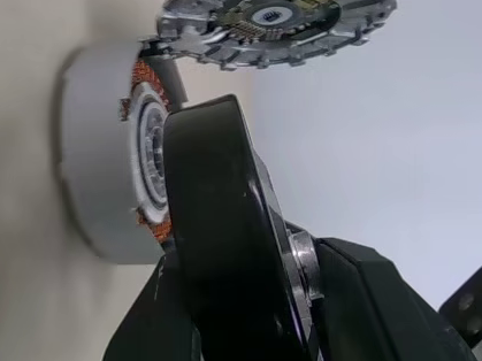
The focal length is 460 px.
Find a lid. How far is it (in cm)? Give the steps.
Location: (261, 16)
Endpoints: (158, 23), (394, 4)
Span in pixels = sqrt((394 - 158)**2 + (23 - 4)**2) = 237 px
Physical span ~ 8.6 cm
Distance = focal length * physical span / span in pixels = 460 * 8.6 / 237 = 16.7 cm
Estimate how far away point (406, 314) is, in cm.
6.6
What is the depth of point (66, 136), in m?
0.139
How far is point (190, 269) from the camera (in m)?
0.072
